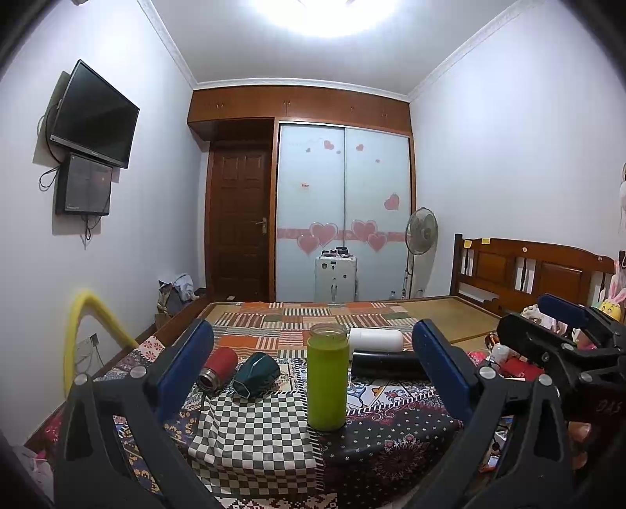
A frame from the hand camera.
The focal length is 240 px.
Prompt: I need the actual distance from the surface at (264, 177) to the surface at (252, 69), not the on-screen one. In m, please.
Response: approx. 1.38 meters

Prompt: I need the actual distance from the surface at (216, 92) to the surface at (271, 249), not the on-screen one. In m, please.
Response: approx. 1.91 meters

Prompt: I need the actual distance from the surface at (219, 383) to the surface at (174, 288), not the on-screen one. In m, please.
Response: approx. 1.75 meters

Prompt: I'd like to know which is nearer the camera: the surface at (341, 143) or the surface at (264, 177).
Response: the surface at (341, 143)

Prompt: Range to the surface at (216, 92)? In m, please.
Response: approx. 2.12 meters

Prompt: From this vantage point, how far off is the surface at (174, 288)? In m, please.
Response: approx. 1.82 meters

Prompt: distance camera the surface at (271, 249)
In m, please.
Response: approx. 2.37 meters

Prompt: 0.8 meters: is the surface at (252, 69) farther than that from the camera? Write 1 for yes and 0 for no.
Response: 1

